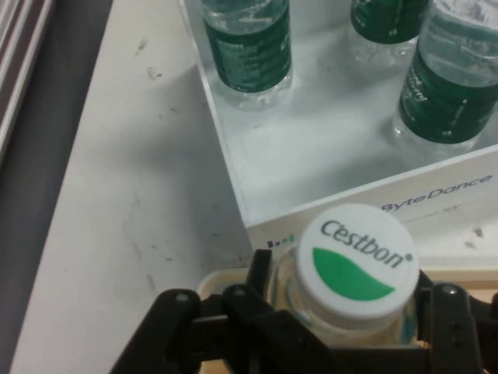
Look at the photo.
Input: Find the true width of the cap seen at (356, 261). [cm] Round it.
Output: Maybe 3 cm.
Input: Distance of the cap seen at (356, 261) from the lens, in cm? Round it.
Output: 14 cm, roughly.
